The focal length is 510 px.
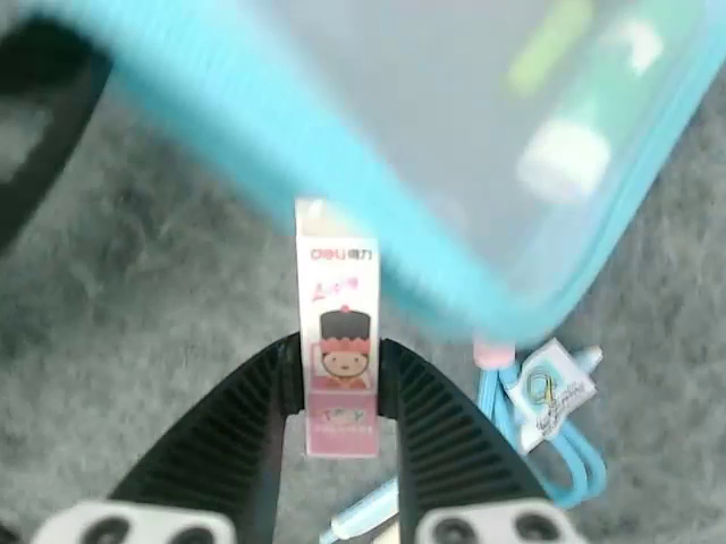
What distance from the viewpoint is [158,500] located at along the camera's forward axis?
0.075m

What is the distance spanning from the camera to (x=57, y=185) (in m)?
0.183

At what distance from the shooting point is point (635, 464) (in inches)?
8.97

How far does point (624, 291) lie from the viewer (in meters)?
0.203

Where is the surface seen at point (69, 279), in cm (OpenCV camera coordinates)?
(-11.4, 0.3, 19.3)

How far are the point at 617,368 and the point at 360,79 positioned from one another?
0.507 feet

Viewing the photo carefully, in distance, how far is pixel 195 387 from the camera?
208mm

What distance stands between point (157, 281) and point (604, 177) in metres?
0.170

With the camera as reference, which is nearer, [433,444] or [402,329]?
[433,444]

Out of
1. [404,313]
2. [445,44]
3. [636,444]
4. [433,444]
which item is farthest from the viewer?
[636,444]

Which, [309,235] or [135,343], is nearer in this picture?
[309,235]

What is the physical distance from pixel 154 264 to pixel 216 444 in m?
0.122

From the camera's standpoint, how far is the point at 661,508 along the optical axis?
0.773 feet

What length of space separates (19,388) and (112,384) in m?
0.038

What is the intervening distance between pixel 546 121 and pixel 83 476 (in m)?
0.236

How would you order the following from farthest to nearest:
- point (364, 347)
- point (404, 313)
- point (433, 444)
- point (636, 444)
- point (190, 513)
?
1. point (636, 444)
2. point (404, 313)
3. point (364, 347)
4. point (433, 444)
5. point (190, 513)

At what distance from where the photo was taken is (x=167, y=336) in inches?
7.91

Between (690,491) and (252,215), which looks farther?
(690,491)

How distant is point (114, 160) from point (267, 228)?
0.057 meters

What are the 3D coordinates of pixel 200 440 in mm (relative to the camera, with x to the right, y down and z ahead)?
(-30, 29, 88)

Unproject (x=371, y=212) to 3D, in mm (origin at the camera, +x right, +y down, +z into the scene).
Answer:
(-1, -13, 113)

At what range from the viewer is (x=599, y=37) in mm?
174

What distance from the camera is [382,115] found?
177mm
